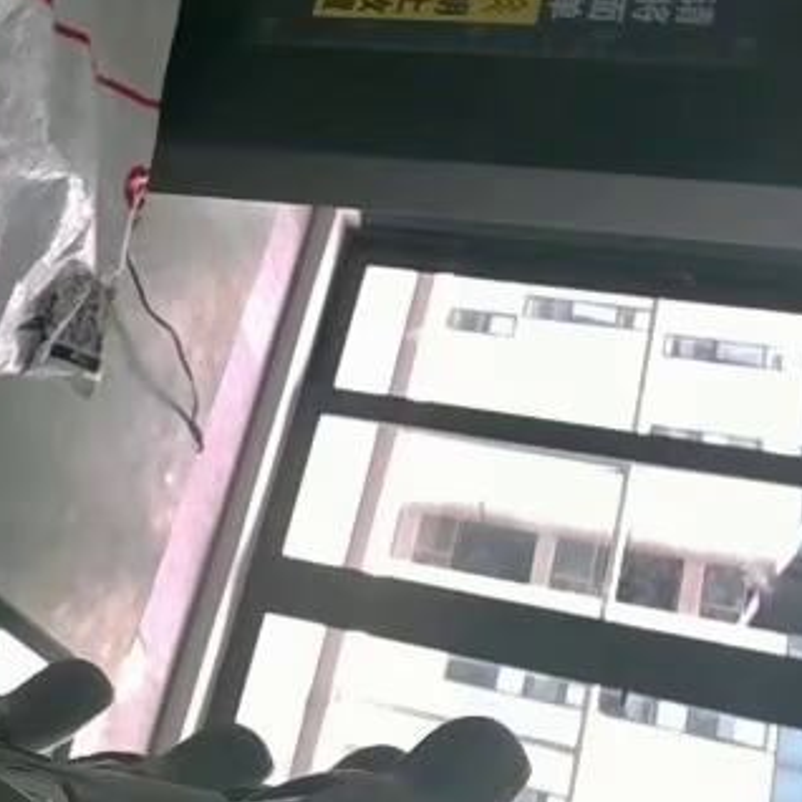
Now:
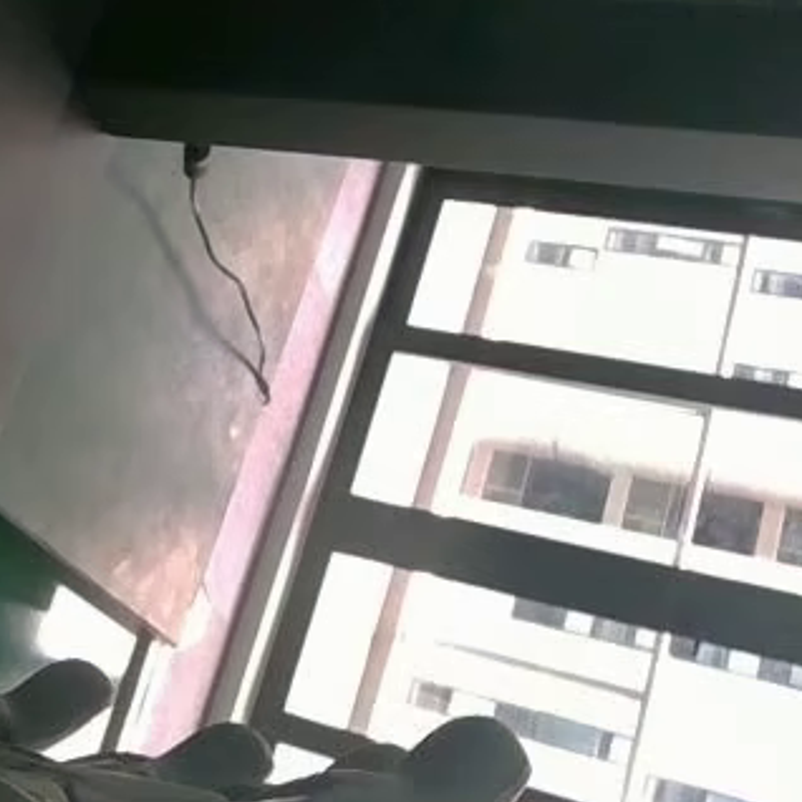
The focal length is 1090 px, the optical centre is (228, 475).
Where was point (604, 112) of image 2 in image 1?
[512, 157]
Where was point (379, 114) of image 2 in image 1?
[311, 160]
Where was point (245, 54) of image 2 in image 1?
[178, 106]
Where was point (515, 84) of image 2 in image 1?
[431, 133]
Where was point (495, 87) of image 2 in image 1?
[412, 135]
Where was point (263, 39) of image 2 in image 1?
[195, 92]
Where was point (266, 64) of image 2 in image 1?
[198, 115]
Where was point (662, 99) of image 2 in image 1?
[565, 146]
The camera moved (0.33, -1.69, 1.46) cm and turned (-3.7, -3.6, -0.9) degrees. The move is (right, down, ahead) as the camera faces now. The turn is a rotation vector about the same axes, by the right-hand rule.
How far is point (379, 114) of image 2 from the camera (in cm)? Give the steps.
In image 1: (311, 160)
Lens distortion: small
Corrected for the turn = (311, 160) rotated by (3.7, 3.6, 0.9) degrees = (388, 82)
Shift in y = 82 - 114 = -32 px
Pixels from centre = 82 - 475 = -393 px
Depth = (focal length × move down - pixels from centre × move ahead) / shift = (1090 × (-1.69) - (-393) × 1.46) / (-32) = (-1842.1 - (-573.78)) / (-32) = -1268.32 / (-32) = 39.6 cm
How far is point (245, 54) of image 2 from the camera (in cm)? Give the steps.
In image 1: (178, 106)
Lens distortion: small
Corrected for the turn = (178, 106) rotated by (3.7, 3.6, 0.9) degrees = (253, 26)
Shift in y = 26 - 54 = -28 px
Pixels from centre = 26 - 475 = -449 px
Depth = (focal length × move down - pixels from centre × move ahead) / shift = (1090 × (-1.69) - (-449) × 1.46) / (-28) = (-1842.1 - (-655.54)) / (-28) = -1186.56 / (-28) = 42.4 cm
